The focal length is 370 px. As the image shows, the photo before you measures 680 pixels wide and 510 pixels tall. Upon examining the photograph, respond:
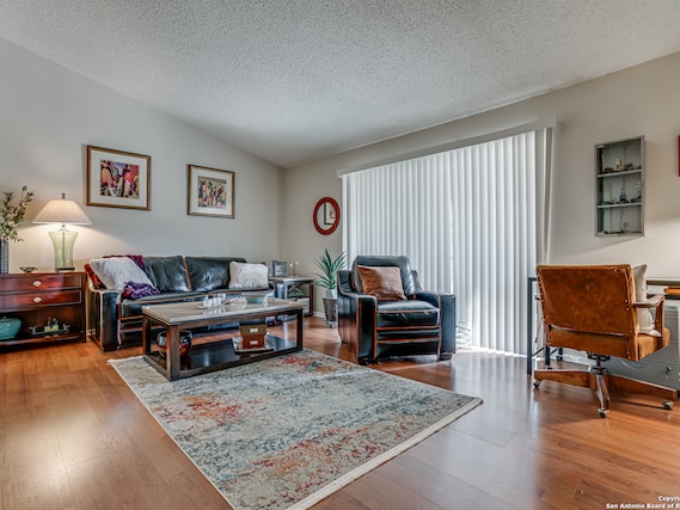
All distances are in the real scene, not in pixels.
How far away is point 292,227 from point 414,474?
4.87 metres

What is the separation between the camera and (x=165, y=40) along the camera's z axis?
328cm

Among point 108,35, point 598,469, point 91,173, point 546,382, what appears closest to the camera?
point 598,469

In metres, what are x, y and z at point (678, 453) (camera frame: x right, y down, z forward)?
(1.62, 0.95, 1.82)

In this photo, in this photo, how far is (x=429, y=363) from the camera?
3269 mm

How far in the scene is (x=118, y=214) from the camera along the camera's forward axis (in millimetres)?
4528

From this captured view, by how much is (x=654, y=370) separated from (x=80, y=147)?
231 inches

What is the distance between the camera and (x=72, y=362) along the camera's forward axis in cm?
316

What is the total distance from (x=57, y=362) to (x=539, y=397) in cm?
390

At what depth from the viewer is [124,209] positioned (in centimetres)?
457

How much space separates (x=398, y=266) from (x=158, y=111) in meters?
3.80

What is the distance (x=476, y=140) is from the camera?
12.4ft

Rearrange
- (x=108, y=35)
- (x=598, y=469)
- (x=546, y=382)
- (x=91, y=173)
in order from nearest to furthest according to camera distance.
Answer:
(x=598, y=469) → (x=546, y=382) → (x=108, y=35) → (x=91, y=173)

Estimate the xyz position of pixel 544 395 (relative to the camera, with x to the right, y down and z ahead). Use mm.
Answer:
(1391, 962, 2554)

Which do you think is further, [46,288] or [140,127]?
[140,127]

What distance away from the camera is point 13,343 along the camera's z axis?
11.2 feet

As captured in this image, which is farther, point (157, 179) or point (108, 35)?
point (157, 179)

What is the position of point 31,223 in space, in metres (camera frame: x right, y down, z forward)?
(-3.40, -0.34, 3.90)

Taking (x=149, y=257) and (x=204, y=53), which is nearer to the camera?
(x=204, y=53)

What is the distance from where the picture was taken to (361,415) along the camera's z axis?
7.11ft

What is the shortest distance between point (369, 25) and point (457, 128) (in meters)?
1.67

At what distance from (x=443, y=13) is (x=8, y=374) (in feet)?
14.0

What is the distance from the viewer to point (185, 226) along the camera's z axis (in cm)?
514
